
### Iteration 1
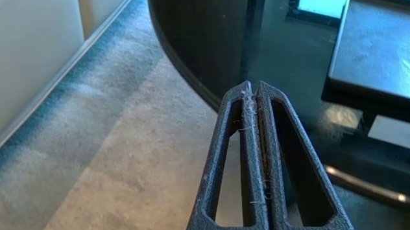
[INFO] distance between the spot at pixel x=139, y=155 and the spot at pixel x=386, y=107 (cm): 63.7

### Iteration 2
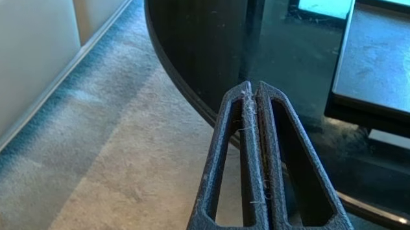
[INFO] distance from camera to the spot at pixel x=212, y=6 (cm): 65.3
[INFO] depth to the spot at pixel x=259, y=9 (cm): 65.2

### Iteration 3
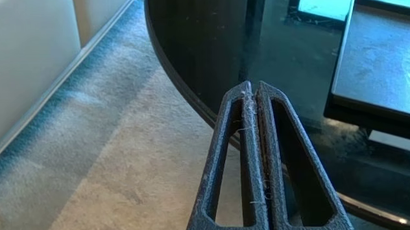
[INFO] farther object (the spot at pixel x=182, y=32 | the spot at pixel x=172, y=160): spot at pixel x=172, y=160
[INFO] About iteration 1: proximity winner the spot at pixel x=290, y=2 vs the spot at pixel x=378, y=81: spot at pixel x=378, y=81
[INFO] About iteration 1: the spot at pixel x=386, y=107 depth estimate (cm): 51.8
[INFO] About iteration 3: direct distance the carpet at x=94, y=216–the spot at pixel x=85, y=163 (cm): 15.0
